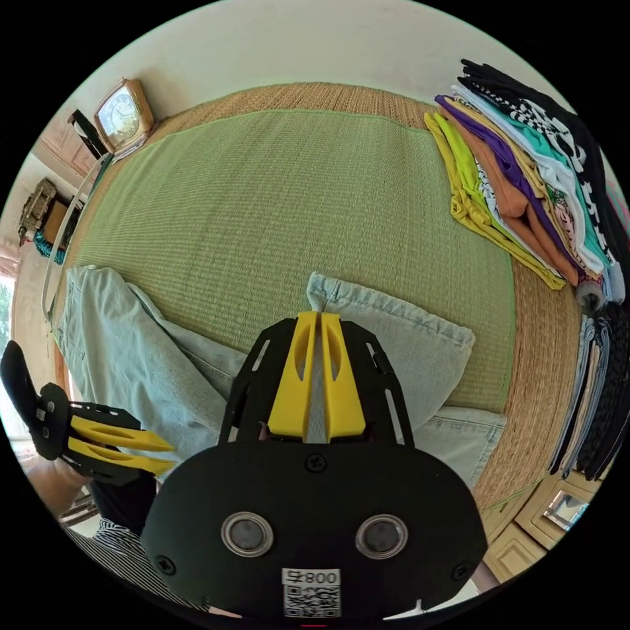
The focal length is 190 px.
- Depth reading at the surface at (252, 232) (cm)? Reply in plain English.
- The scene depth at the surface at (252, 232) is 18.4 cm.
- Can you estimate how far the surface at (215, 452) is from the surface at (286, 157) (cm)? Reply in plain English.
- Measured point to point, the surface at (286, 157) and the surface at (215, 452) are 30.2 cm apart.
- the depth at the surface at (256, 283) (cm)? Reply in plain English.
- Measured from the camera, the surface at (256, 283) is 17.6 cm away.
